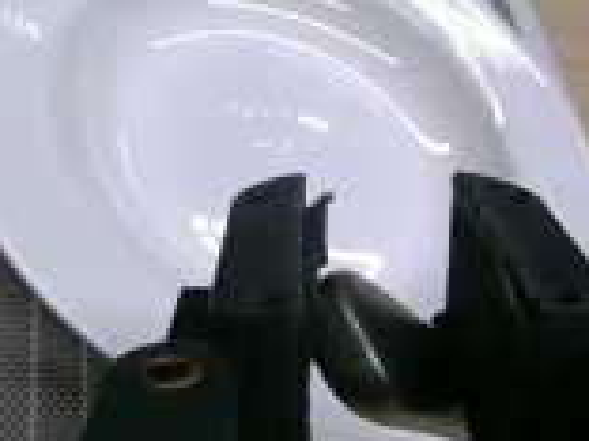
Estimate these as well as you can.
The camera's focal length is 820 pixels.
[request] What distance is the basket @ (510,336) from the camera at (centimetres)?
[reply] basket not visible
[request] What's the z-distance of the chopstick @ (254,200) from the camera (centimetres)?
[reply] not in view
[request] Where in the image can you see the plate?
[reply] (134,77)
